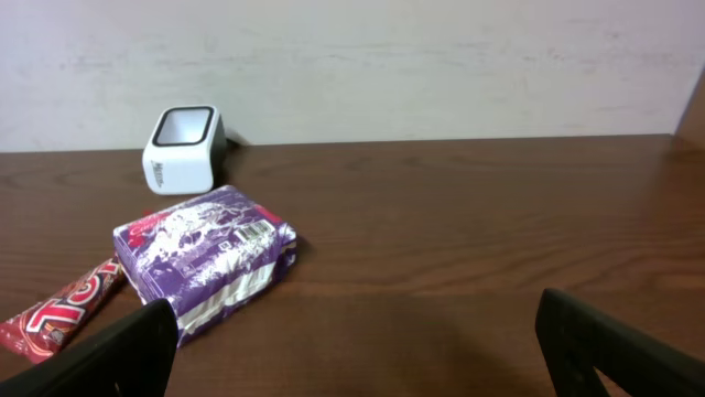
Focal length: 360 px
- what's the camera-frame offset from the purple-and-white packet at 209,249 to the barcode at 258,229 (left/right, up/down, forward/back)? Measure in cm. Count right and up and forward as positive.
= [+3.2, +1.3, +2.6]
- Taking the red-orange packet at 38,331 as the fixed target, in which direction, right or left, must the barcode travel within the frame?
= left
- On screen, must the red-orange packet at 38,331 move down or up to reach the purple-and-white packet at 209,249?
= up
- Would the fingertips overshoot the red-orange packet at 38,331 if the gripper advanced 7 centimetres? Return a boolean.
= False
